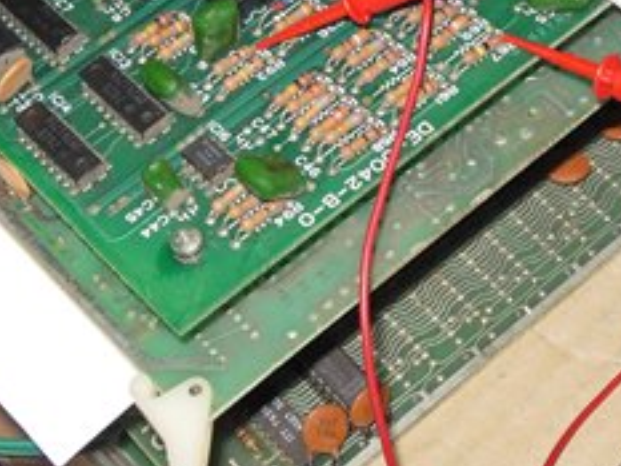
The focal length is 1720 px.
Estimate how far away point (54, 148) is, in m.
0.322
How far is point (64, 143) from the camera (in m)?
0.322
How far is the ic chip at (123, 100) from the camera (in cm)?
32.9
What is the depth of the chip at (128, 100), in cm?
32.9
